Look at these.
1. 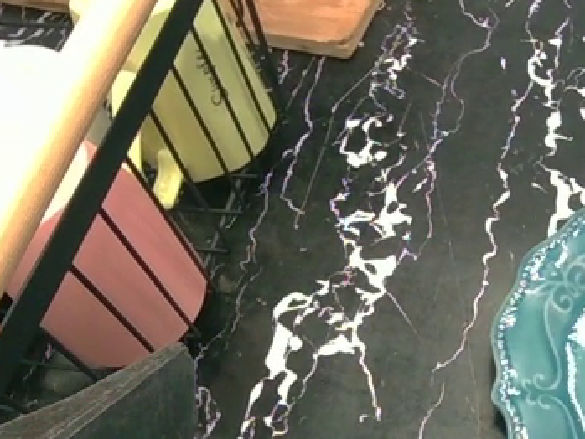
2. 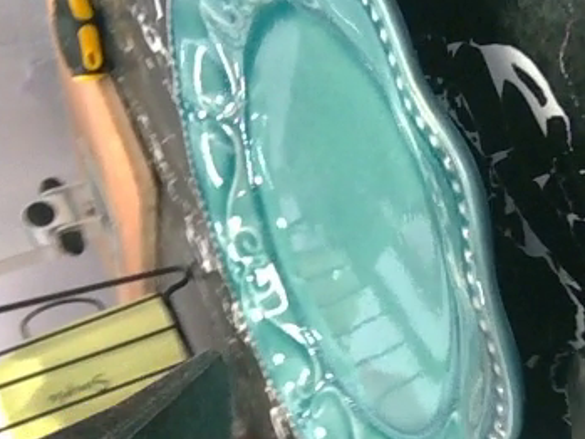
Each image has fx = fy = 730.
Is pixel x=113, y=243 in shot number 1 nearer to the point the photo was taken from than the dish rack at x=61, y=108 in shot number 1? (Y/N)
N.
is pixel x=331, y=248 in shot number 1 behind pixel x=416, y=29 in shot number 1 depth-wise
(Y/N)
N.
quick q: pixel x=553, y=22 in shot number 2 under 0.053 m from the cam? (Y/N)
N.
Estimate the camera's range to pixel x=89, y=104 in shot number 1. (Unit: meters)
0.246 m, roughly.
